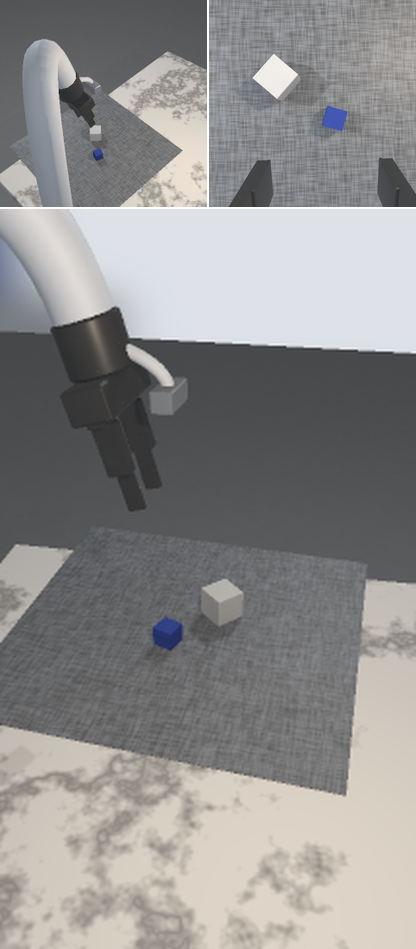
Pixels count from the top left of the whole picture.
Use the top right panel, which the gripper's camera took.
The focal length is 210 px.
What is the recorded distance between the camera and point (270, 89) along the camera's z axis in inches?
10.41

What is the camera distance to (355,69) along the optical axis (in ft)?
0.99

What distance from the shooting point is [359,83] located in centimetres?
30.2

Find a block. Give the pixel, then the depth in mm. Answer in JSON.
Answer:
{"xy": [334, 118], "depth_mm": 274}

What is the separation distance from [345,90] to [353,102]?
2.1 centimetres

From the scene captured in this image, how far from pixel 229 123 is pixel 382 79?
226mm

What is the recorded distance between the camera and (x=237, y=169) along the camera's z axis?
300 millimetres

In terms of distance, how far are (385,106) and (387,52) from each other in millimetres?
79

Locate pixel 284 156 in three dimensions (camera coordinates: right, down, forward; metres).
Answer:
(-0.038, 0.074, 0.299)

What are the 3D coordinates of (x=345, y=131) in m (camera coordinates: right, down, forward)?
(0.047, 0.040, 0.299)

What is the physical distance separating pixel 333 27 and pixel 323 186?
8.91 inches

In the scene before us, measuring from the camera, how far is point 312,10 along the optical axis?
0.31 meters

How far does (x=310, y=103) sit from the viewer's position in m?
0.30

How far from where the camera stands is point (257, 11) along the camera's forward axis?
312 millimetres

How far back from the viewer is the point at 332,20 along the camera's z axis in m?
0.31
